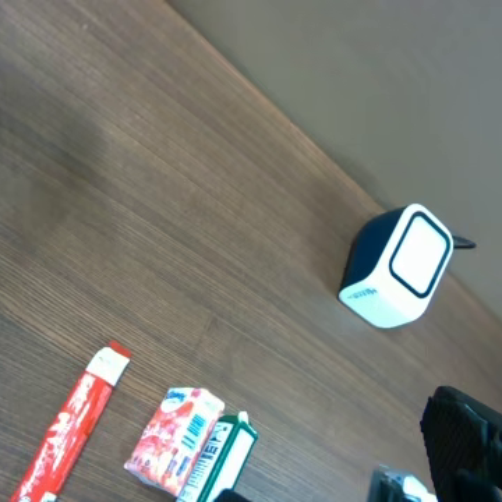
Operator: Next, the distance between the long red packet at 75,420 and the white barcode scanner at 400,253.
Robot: 369 millimetres
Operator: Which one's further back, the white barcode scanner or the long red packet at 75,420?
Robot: the white barcode scanner
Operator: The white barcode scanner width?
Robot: 140 millimetres
